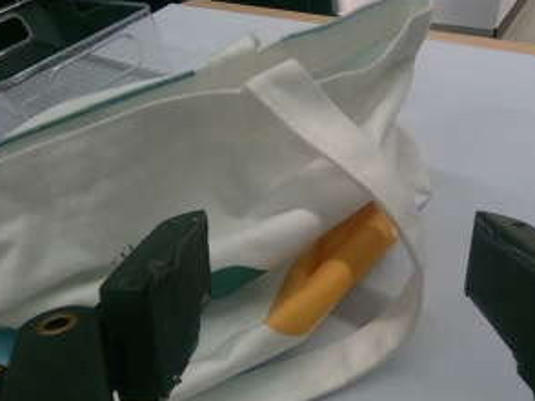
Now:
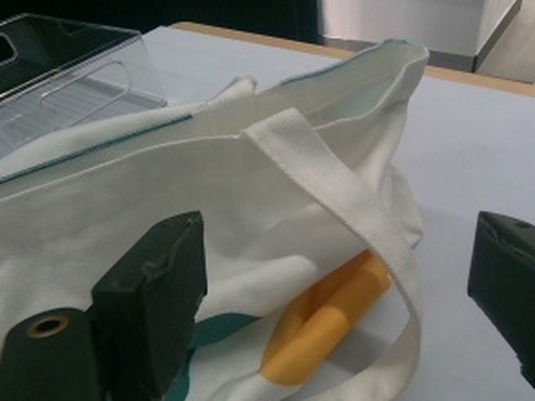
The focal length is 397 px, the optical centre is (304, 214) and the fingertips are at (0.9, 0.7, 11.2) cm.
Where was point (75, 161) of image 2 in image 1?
[81, 119]
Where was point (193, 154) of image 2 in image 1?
[196, 109]
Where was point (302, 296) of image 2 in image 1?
[308, 248]
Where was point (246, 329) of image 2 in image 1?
[253, 283]
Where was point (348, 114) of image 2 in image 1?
[351, 68]
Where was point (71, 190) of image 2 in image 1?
[78, 146]
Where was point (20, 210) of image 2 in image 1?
[31, 166]
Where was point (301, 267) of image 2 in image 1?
[305, 220]
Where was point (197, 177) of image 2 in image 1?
[201, 134]
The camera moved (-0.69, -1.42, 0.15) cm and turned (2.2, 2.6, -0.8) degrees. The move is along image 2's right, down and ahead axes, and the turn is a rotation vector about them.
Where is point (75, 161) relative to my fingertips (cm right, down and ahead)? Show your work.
In image 1: (81, 119)
Lens distortion: small
Without the rotation = (81, 119) rotated by (-2.2, -2.6, 0.8) degrees = (60, 129)
Shift in y = 129 − 161 = -32 px
Pixels from centre = 129 − 214 = -85 px
Depth = (focal length × move down − pixels from centre × move ahead) / shift = (397 × (-1.42) − (-85) × 0.15) / (-32) = (-563.74 − (-12.75)) / (-32) = -550.99 / (-32) = 17.2 cm
Right of the camera = (x − centre x) × depth / focal length = (75 − 304) × 17.2 / 397 = -9.9 cm
Down from the camera = (y − centre y) × depth / focal length = (161 − 214) × 17.2 / 397 = -2.3 cm
Offset = (right, down, depth) − fingertips = (-9.9, -2.3, 17.2) − (0.9, 0.7, 11.2) = (-10.8, -3.0, 6.0) cm
Would closing now pinch that exact spot? no
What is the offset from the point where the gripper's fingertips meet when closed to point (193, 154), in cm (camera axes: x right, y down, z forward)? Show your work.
In image 1: (196, 109)
Lens distortion: small
Without the rotation = (196, 109) rotated by (-2.2, -2.6, 0.8) degrees = (179, 122)
Shift in y = 122 − 154 = -32 px
Pixels from centre = 122 − 214 = -92 px
Depth = (focal length × move down − pixels from centre × move ahead) / shift = (397 × (-1.42) − (-92) × 0.15) / (-32) = (-563.74 − (-13.8)) / (-32) = -549.94 / (-32) = 17.2 cm
Right of the camera = (x − centre x) × depth / focal length = (193 − 304) × 17.2 / 397 = -4.8 cm
Down from the camera = (y − centre y) × depth / focal length = (154 − 214) × 17.2 / 397 = -2.6 cm
Offset = (right, down, depth) − fingertips = (-4.8, -2.6, 17.2) − (0.9, 0.7, 11.2) = (-5.7, -3.3, 6.0) cm
Would closing now pinch that exact spot? no
